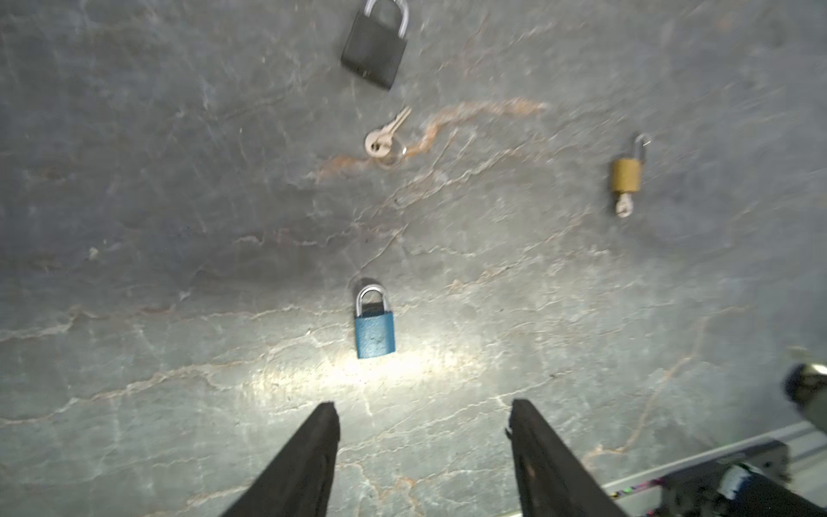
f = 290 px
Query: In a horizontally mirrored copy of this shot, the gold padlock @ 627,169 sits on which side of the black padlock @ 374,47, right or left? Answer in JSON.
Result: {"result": "left"}
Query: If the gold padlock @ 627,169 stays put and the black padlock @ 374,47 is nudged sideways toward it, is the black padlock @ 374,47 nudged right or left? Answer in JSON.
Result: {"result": "right"}
